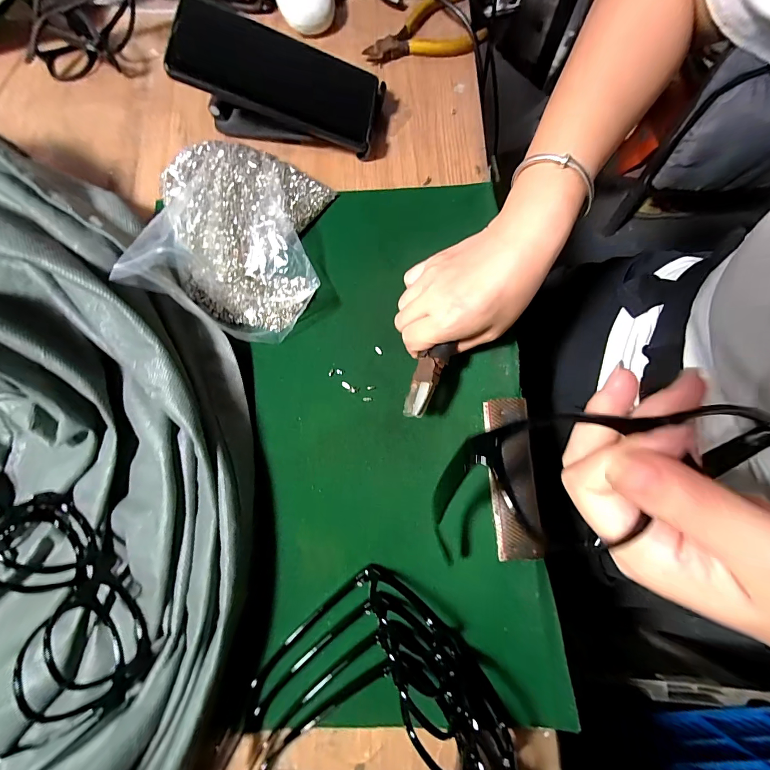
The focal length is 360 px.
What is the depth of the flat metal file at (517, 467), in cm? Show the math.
Endpoints: (504, 397), (520, 561)
Physical size ~ 12.6 cm
Size in pixels = sqrt((520 - 504)**2 + (561 - 397)**2) = 165 px
Depth = focal length * physical size / size in pixels = 360 * 12.6 / 165 = 27.5 cm
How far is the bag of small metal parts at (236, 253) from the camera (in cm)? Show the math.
Endpoints: (157, 212), (320, 286)
Physical size ~ 15.1 cm
Size in pixels = sqrt((320 - 157)**2 + (286 - 212)**2) = 179 px
Depth = focal length * physical size / size in pixels = 360 * 15.1 / 179 = 30.4 cm
